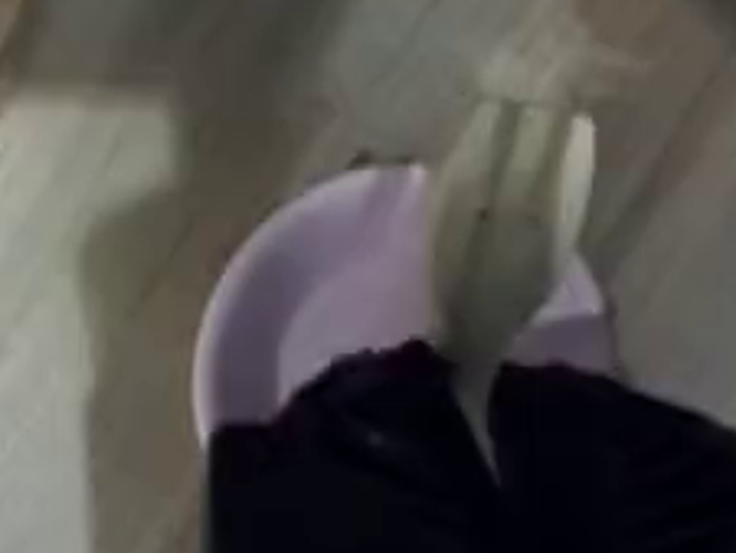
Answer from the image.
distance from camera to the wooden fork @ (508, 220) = 0.200 meters
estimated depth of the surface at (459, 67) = 0.233 meters
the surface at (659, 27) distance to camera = 0.243 meters
